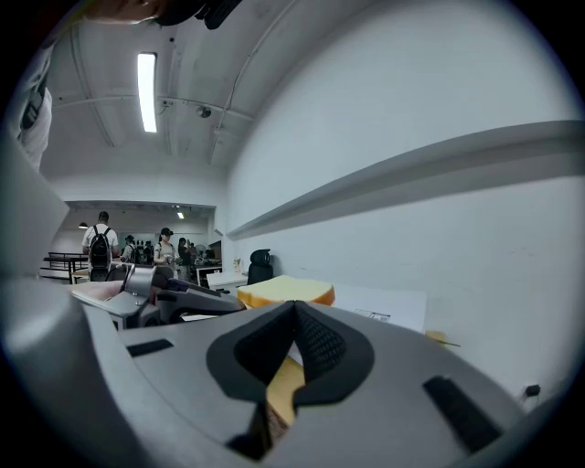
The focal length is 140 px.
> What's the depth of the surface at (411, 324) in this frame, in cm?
around 21.3cm
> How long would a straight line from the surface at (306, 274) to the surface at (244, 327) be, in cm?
around 104.0cm
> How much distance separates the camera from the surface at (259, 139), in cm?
around 155.4cm
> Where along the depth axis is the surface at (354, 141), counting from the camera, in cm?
around 57.7cm
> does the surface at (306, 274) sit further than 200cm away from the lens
no
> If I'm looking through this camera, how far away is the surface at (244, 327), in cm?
around 6.6cm
